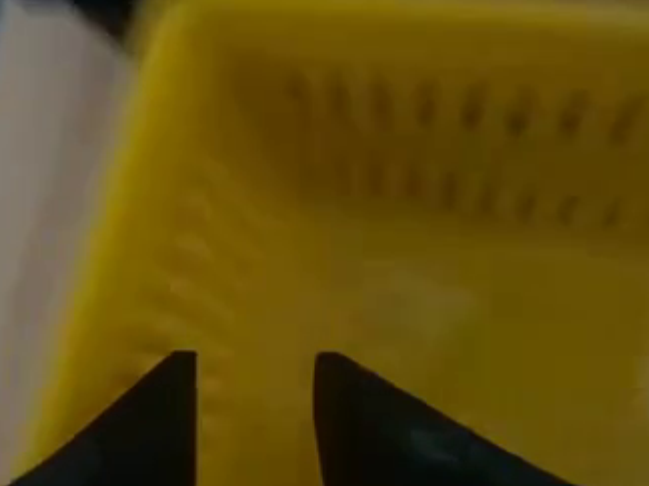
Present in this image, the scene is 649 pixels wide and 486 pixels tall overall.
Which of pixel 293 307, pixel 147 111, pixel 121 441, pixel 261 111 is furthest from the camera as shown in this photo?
pixel 293 307

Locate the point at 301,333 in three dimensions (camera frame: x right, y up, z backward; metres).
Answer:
(-0.006, -0.021, -0.152)

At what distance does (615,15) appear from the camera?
0.109 m

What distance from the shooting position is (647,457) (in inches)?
5.96

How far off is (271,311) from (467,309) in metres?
0.045

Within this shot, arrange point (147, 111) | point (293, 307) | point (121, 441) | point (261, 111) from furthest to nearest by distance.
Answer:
1. point (293, 307)
2. point (261, 111)
3. point (147, 111)
4. point (121, 441)

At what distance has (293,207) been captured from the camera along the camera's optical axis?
0.522 feet

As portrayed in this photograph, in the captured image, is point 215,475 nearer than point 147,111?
No

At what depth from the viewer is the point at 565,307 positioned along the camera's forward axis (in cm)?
16.0

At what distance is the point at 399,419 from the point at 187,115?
0.066 meters

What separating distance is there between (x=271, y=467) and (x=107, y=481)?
8.5 centimetres

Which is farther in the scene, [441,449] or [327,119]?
[327,119]

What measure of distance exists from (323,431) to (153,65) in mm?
66

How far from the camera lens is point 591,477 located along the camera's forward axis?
0.147m

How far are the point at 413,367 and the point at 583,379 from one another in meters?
0.037

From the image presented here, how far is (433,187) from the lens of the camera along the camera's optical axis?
150mm

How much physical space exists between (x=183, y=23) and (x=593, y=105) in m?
0.073

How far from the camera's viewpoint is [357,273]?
0.159 metres

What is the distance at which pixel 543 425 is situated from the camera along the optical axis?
0.493 ft

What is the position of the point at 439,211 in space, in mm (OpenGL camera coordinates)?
(26, 7, -157)

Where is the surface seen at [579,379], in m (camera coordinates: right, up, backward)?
(0.056, -0.031, -0.156)

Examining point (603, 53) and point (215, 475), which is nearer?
point (603, 53)

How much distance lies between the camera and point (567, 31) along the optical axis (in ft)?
0.364
